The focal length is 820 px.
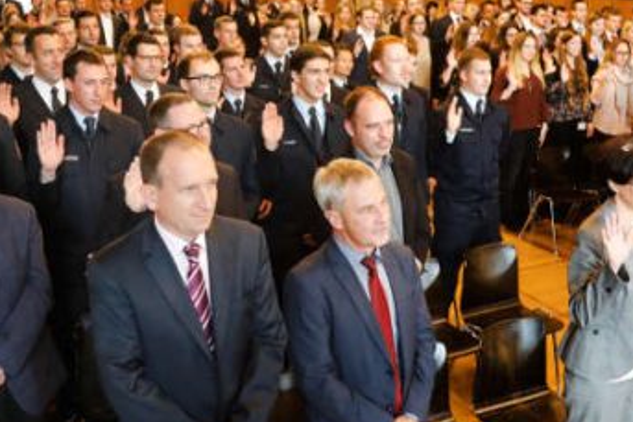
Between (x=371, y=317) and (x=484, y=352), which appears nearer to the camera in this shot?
(x=371, y=317)

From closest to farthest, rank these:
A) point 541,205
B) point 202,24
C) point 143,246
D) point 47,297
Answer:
1. point 143,246
2. point 47,297
3. point 541,205
4. point 202,24

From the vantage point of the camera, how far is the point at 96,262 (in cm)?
265

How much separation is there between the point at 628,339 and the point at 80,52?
3.28 meters

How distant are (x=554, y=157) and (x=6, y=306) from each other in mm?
5421

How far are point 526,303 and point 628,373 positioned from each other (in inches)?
119

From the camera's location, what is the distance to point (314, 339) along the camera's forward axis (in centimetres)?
279

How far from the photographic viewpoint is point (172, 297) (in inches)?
103

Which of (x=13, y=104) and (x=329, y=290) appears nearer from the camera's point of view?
(x=329, y=290)

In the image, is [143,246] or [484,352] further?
[484,352]

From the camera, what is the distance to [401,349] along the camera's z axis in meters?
2.92

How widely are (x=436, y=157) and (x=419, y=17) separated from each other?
23.3 feet

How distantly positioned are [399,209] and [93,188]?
5.63ft

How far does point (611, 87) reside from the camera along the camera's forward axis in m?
7.89

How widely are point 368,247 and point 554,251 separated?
500 centimetres

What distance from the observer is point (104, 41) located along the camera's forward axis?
1154 centimetres

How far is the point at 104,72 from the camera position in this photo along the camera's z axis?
4.63 metres

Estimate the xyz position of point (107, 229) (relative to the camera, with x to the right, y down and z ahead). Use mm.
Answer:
(-1046, 94, 4223)

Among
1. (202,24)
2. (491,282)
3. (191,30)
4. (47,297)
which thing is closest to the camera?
(47,297)

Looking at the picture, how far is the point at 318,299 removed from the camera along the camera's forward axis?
2780 mm

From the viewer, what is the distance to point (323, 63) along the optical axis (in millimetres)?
4976

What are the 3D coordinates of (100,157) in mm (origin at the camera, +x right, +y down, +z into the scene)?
(-1191, -296, 4652)

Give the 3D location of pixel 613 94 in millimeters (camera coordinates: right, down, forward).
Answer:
(2937, -1149, 7930)
